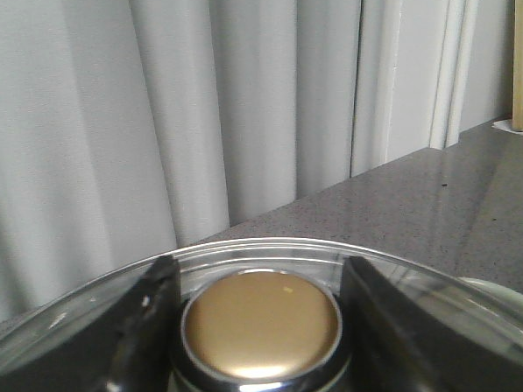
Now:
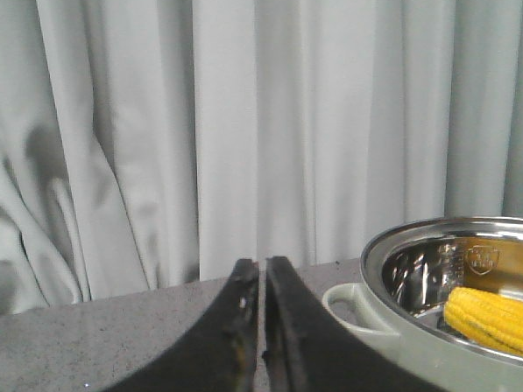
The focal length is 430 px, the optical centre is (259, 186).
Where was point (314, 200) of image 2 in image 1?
[7, 190]
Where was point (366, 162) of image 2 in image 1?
[85, 119]
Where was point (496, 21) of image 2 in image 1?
out of view
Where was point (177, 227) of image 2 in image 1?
out of view
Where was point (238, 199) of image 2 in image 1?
out of view
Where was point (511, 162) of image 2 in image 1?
[305, 100]
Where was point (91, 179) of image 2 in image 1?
out of view
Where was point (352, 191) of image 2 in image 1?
[72, 168]
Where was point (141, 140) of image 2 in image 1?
out of view
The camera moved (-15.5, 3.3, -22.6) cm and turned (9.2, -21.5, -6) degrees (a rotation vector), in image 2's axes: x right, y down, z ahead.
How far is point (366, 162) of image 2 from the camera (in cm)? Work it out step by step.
In image 1: (85, 119)
Lens distortion: small
With the camera's turn undone = (85, 119) rotated by (-9.2, 21.5, 6) degrees = (260, 183)
Disparity in x = 260 − 366 = -106 px
Pixels from centre = 260 − 259 = 1 px
Depth = (focal length × move right − pixels from centre × move ahead) / disparity = (430 × (-15.5) − 1 × (-22.6)) / (-106) = (-6665 − (-22.6)) / (-106) = -6642.4 / (-106) = 62.7 cm
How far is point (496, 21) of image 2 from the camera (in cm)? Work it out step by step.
In image 1: out of view, so can't triangulate
Estimated depth ≈ 65.9 cm
